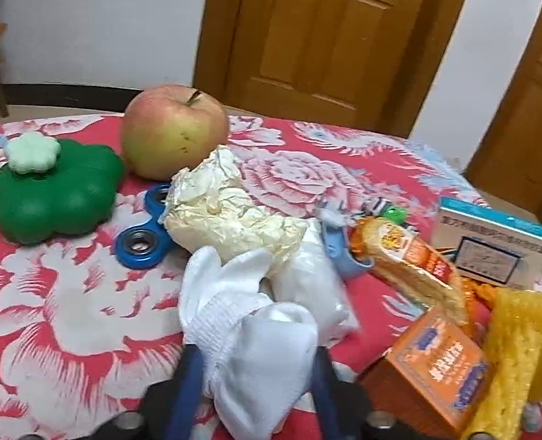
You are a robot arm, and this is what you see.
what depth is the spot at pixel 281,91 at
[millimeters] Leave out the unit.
1655

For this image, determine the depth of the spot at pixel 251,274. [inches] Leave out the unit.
5.7

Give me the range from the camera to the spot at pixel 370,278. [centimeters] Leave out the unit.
21.0

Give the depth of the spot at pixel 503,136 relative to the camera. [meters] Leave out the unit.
1.582

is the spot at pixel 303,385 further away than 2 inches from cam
yes

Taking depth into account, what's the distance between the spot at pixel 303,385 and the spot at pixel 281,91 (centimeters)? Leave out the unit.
170.1

